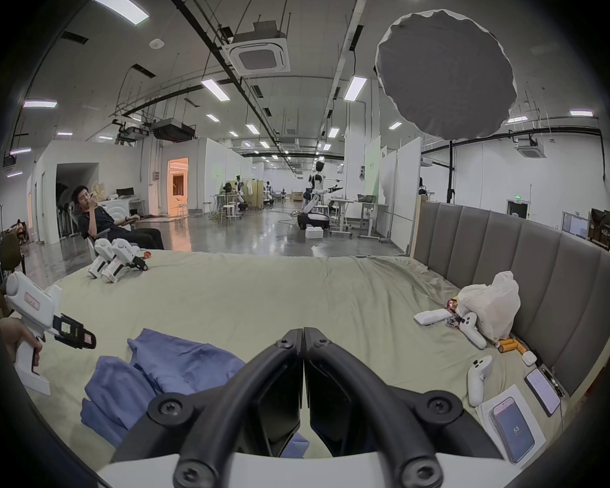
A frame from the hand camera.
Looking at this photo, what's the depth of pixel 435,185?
About 23 feet.

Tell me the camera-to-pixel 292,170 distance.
About 22 feet.

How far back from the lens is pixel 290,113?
About 21 feet.

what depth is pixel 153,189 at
About 18 feet.

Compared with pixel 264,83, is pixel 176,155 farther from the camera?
Yes.

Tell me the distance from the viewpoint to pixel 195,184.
About 20 feet.

